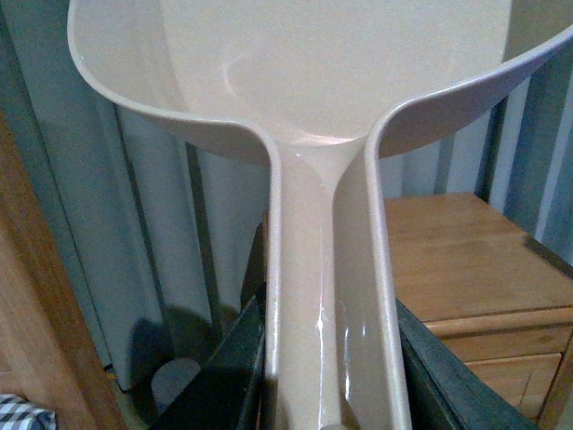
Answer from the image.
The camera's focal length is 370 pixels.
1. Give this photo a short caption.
Gripper holding a cream scoop-shaped object
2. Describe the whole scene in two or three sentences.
A smooth cream object with a wide, flared top and a narrow handle-like stem fills the middle of the view, with dark gripper fingers around its lower end. Behind it are blue-grey hanging fabric and a piece of wooden furniture on the right. More wood runs along the left edge, with a bit of checked cloth in the lower left corner.
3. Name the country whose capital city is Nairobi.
Nairobi is the capital of Kenya.
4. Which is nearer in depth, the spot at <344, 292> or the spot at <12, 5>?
The spot at <344, 292>.
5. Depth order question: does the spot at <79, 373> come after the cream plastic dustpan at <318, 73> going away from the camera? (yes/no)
Yes.
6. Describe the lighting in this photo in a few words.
Soft and fairly dim indoors
